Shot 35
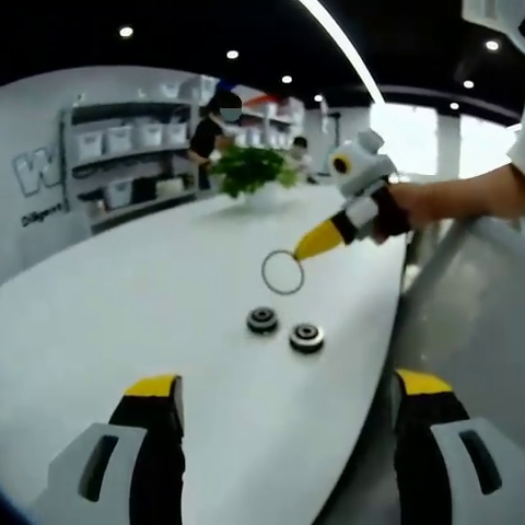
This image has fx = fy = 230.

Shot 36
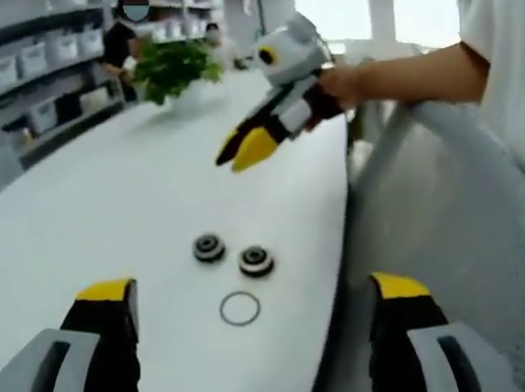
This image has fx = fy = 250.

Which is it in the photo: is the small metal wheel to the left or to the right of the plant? right
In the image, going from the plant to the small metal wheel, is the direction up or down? down
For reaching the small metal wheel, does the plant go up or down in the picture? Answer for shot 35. down
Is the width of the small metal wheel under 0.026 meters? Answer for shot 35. no
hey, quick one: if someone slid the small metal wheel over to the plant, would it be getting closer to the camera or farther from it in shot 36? farther
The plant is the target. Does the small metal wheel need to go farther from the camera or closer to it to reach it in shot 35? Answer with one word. farther
